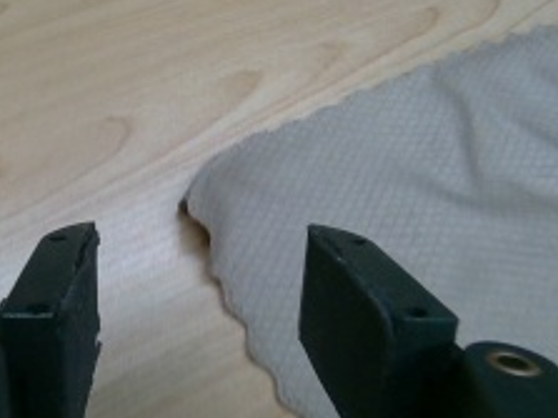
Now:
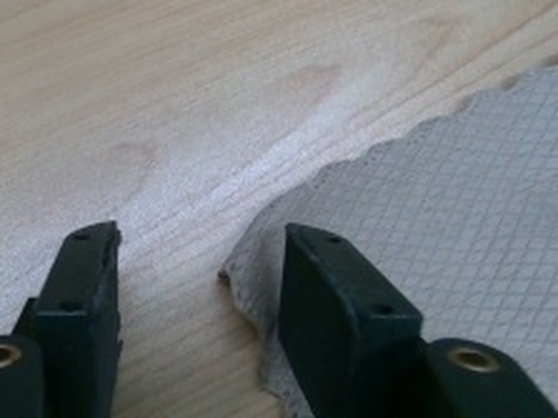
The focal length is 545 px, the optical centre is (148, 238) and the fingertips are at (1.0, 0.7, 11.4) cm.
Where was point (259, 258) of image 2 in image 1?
[205, 193]
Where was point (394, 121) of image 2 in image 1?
[299, 108]
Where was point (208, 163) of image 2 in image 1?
[169, 132]
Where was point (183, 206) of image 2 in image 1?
[150, 160]
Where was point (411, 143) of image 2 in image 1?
[310, 122]
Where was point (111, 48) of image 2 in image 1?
[100, 53]
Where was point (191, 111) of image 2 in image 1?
[157, 97]
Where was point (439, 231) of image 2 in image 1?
[327, 180]
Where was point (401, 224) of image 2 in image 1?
[302, 174]
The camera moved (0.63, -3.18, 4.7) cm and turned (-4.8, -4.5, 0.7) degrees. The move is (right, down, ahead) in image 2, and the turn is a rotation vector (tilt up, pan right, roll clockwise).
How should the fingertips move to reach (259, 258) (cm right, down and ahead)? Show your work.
Match in image 1: (205, 193)
Lens distortion: small
Without the rotation = (205, 193) rotated by (4.8, 4.5, -0.7) degrees = (249, 145)
Shift in y = 145 − 258 = -113 px
Pixels from centre = 145 − 238 = -93 px
Depth = (focal length × move down − pixels from centre × move ahead) ÷ shift = (545 × (-3.18) − (-93) × 4.7) ÷ (-113) = (-1733.1 − (-437.1)) ÷ (-113) = -1296 ÷ (-113) = 11.5 cm
Right of the camera = (x − centre x) × depth ÷ focal length = (259 − 148) × 11.5 ÷ 545 = 2.3 cm
Down from the camera = (y − centre y) × depth ÷ focal length = (258 − 238) × 11.5 ÷ 545 = 0.4 cm
From the fingertips = (right, down, depth) − fingertips = (2.3, 0.4, 11.5) − (1.0, 0.7, 11.4) = (1.3, -0.3, 0.1) cm
Would closing now pinch that exact spot? yes
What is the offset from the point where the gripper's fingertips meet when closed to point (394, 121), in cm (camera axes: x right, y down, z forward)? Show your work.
Match in image 1: (299, 108)
Lens distortion: small
Without the rotation = (299, 108) rotated by (4.8, 4.5, -0.7) degrees = (349, 52)
Shift in y = 52 − 121 = -69 px
Pixels from centre = 52 − 238 = -186 px
Depth = (focal length × move down − pixels from centre × move ahead) ÷ shift = (545 × (-3.18) − (-186) × 4.7) ÷ (-69) = (-1733.1 − (-874.2)) ÷ (-69) = -858.9 ÷ (-69) = 12.4 cm
Right of the camera = (x − centre x) × depth ÷ focal length = (394 − 148) × 12.4 ÷ 545 = 5.6 cm
Down from the camera = (y − centre y) × depth ÷ focal length = (121 − 238) × 12.4 ÷ 545 = -2.7 cm
From the fingertips = (right, down, depth) − fingertips = (5.6, -2.7, 12.4) − (1.0, 0.7, 11.4) = (4.6, -3.4, 1.0) cm
Would closing now pinch that exact spot? no
